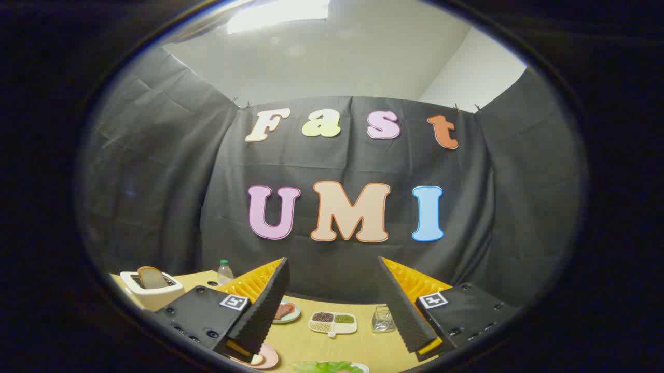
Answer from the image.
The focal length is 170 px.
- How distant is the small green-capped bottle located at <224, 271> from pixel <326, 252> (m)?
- Approximately 0.446 m.
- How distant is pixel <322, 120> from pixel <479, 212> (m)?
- Approximately 1.066 m.
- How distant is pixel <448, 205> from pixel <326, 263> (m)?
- Approximately 0.659 m.
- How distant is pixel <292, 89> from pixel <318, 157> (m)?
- Approximately 1.541 m.
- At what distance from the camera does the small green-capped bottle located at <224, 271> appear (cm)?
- Approximately 44.1 cm.
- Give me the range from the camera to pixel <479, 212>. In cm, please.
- Approximately 64.6 cm.
